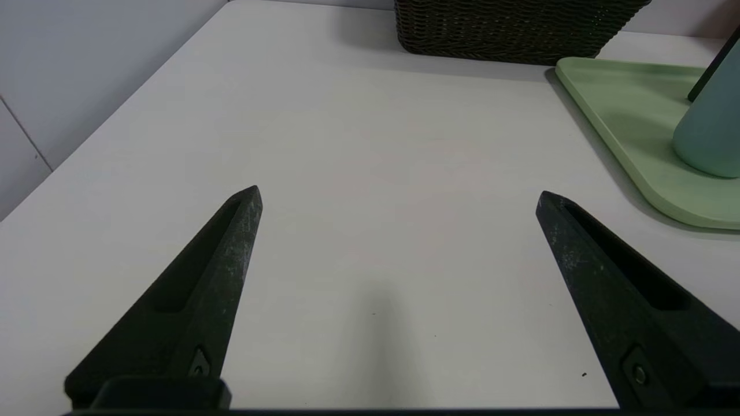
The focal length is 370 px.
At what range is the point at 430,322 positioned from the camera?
0.637ft

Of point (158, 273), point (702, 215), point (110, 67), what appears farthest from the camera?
point (110, 67)

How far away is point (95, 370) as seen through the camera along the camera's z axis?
0.06 meters

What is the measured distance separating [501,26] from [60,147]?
0.43 m

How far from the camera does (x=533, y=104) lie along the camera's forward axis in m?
0.37

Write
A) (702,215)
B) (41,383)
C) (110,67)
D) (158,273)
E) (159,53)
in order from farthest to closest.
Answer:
(159,53)
(110,67)
(702,215)
(158,273)
(41,383)

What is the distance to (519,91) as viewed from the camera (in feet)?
1.29

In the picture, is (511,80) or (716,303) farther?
(511,80)

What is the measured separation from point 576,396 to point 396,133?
224 millimetres

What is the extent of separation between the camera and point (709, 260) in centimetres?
23.5

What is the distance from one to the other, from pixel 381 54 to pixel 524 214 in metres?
0.28

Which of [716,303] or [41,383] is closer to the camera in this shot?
[41,383]

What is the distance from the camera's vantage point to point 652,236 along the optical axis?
249mm

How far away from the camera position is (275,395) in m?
0.16

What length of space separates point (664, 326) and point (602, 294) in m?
0.02

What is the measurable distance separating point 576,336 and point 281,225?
0.584ft

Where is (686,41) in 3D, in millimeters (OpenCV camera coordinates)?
(467, -248, 543)

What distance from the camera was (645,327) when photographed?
0.07 metres

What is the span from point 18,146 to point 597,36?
535 mm

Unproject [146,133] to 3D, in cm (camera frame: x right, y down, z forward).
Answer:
(-18.0, -6.2, 29.9)

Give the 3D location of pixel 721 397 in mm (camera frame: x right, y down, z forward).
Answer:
(60, 32, 63)

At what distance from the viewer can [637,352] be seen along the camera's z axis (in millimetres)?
78

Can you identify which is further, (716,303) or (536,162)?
(536,162)
